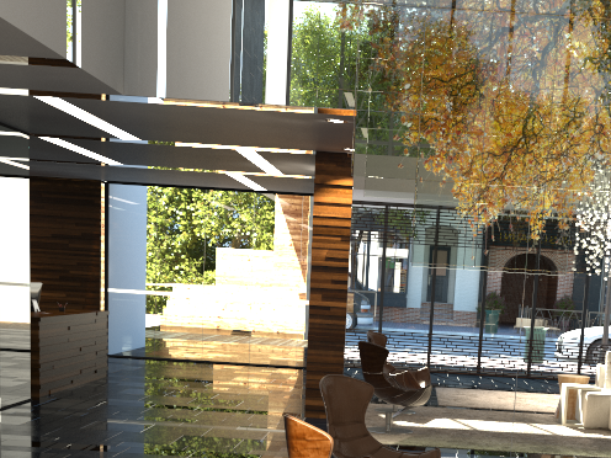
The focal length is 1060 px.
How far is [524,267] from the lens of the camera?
24.8 feet

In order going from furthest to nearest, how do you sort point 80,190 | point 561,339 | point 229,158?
point 80,190
point 229,158
point 561,339

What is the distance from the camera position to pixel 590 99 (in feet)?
24.9

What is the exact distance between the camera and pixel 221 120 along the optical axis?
9.83 meters

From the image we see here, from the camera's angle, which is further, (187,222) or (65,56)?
(187,222)

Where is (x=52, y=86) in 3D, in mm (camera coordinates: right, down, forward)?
(-1882, -1007, 8711)

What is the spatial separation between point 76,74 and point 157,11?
1.08m

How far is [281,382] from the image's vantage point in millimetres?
15227

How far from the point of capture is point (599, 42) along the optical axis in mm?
7598

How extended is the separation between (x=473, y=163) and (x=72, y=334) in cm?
713

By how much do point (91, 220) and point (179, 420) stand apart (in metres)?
7.62

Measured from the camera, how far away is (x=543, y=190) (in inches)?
299

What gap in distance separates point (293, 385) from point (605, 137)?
26.5ft

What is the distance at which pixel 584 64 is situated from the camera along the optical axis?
7.60 m

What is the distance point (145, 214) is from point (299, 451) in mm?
13888

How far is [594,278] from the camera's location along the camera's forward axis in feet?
27.6

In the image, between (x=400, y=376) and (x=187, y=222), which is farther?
(x=187, y=222)

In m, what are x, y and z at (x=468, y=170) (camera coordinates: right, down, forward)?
(1.14, -0.40, 7.65)

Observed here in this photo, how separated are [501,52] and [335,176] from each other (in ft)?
13.6

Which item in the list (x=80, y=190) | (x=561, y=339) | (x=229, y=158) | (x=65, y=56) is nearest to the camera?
(x=65, y=56)

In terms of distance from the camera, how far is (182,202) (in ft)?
59.3

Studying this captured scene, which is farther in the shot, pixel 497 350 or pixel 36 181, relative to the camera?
pixel 36 181

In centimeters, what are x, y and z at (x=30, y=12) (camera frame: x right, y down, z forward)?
(-158, -120, 686)
